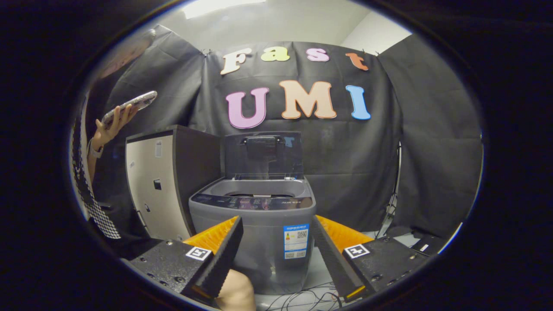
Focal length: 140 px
If you measured straight from the small grey top-loading washing machine at x=255, y=224 to the tall cabinet at x=166, y=185 with a ruler, what would you get?
29.0 centimeters.
What's the distance from my viewpoint to the tall cabinet at x=166, y=185?
31.0 centimeters.
The small grey top-loading washing machine at x=255, y=224 or the spot at pixel x=364, y=230, which one's closer?
The small grey top-loading washing machine at x=255, y=224.
